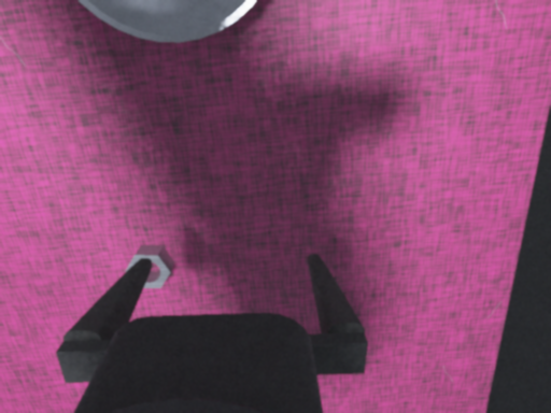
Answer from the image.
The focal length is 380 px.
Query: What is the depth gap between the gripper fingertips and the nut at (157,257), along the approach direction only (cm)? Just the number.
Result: 5.3
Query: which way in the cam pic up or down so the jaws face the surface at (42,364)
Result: down
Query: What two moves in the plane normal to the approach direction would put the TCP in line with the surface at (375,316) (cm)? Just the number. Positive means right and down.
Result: 10.1, 9.0
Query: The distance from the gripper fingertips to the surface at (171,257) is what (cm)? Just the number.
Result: 8.9
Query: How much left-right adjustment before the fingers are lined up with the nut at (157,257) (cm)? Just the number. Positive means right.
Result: -5.3
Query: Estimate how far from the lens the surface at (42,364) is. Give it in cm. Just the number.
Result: 29.5
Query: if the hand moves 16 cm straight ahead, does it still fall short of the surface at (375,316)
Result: no
